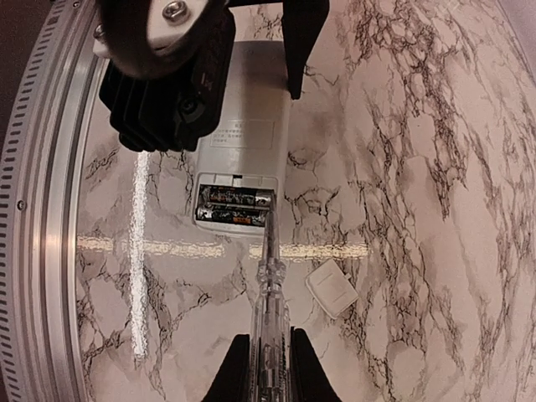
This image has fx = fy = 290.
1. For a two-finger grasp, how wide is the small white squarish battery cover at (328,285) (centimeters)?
Width-wise, the small white squarish battery cover at (328,285) comes in at 3.6 cm.
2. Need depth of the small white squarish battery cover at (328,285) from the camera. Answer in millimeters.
In camera coordinates, the small white squarish battery cover at (328,285) has a depth of 252 mm.
